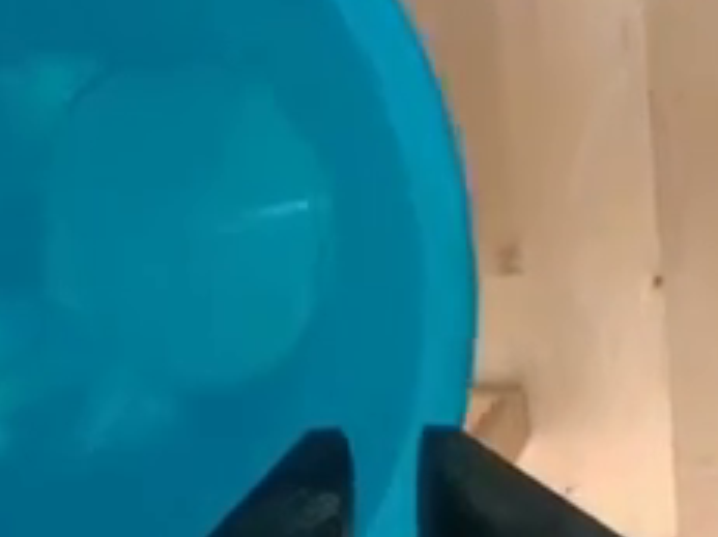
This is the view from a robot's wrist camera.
Using depth, how far is the point at (501,513) from the point at (377,63)?

approximately 2.5 inches

please estimate depth for the point at (501,513)

approximately 3.2 inches

I'd like the distance from the camera to the point at (377,63).

approximately 4.9 inches

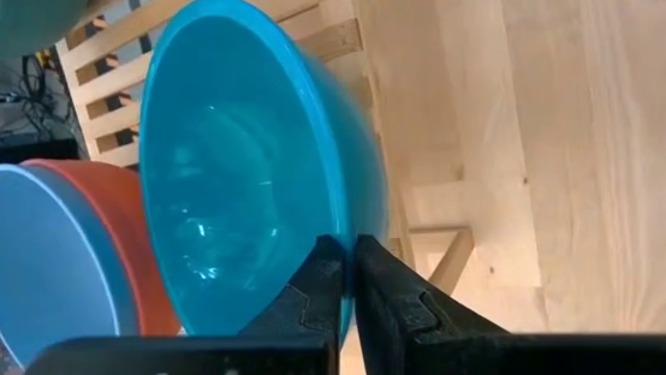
Using depth, how far is the point at (328,266) from the point at (397,54)?

approximately 11.6 inches

please estimate depth for the point at (328,266)

approximately 3.3 inches

I'd like the distance from the camera to the point at (285,296).

approximately 2.7 inches

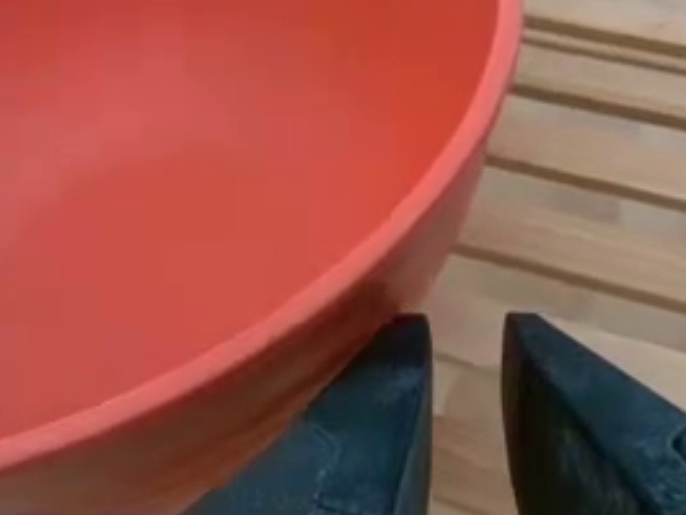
Using depth, how far is the point at (104,304) from the point at (29,210)?

approximately 1.1 inches

please estimate depth for the point at (684,257)

approximately 6.6 inches

I'd like the distance from the camera to the point at (410,467).

approximately 2.9 inches

